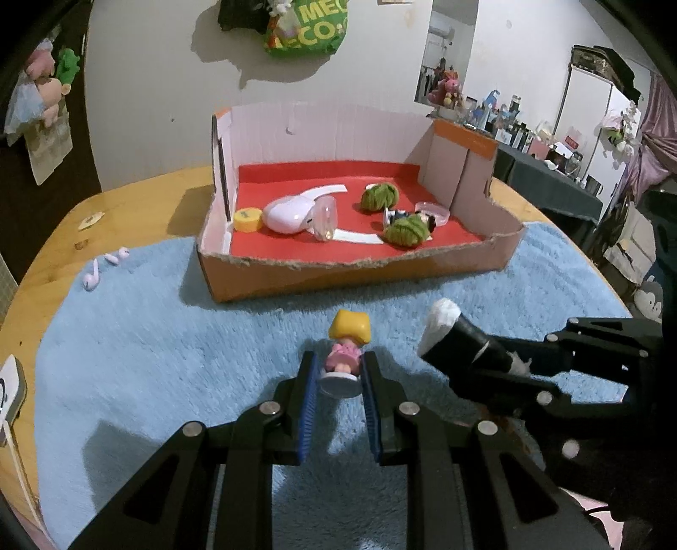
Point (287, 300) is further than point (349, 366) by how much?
Approximately 6.6 cm.
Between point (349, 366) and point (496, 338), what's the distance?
Approximately 8.0 cm.
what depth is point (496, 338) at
Approximately 11.8 cm.
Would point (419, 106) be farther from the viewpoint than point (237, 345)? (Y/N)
Y.
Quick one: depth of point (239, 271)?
Approximately 14.8 cm.
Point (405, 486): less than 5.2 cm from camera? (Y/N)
N.
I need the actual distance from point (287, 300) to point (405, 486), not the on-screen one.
Approximately 14.1 cm.
